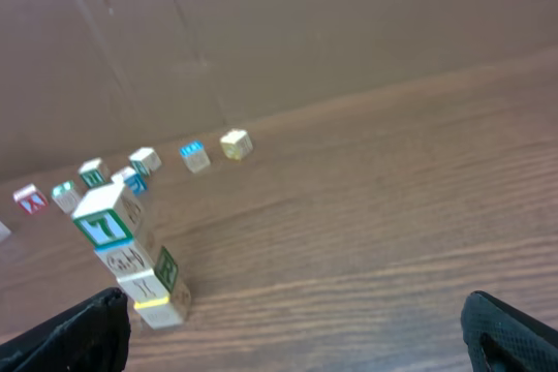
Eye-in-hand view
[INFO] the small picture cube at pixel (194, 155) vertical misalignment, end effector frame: 9cm down
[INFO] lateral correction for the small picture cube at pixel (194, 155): Left
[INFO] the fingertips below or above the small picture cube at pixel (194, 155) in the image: Below
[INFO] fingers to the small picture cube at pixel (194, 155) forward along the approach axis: 38cm
